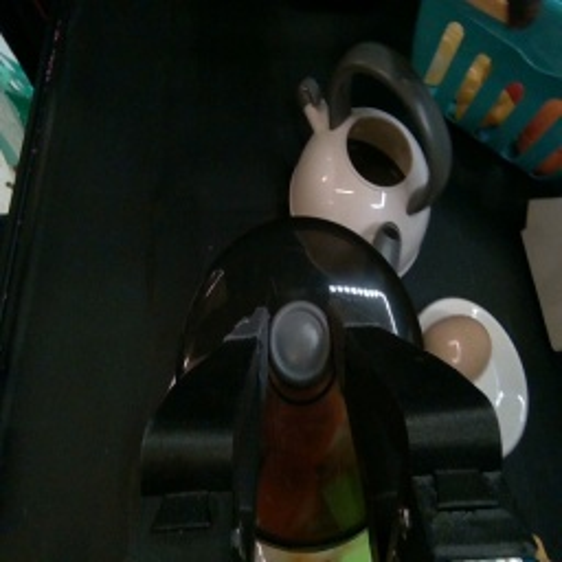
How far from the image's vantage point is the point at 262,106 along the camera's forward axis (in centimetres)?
40.8

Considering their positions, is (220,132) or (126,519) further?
(220,132)

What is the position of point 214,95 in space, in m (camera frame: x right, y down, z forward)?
(-0.081, -0.162, 0.404)

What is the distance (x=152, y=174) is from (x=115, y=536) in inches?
9.76

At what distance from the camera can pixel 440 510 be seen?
0.066 m

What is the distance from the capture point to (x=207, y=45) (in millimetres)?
432

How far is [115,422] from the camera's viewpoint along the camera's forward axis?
0.277 m

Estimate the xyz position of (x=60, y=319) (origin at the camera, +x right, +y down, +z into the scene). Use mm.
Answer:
(-193, 26, 297)

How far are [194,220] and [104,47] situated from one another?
0.214 m

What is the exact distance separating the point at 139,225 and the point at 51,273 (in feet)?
0.270

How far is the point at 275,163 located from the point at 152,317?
179mm

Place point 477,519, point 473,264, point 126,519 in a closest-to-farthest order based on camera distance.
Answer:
point 477,519
point 126,519
point 473,264

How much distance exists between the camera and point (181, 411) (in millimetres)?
77

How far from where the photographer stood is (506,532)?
2.48 inches

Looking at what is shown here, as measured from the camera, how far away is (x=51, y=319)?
29.6 cm

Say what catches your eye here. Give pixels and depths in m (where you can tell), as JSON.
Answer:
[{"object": "pot lid", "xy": [308, 282]}, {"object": "round white-and-tan dish", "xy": [473, 352], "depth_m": 0.289}]

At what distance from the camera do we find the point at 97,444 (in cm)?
27.0

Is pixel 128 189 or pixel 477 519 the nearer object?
pixel 477 519
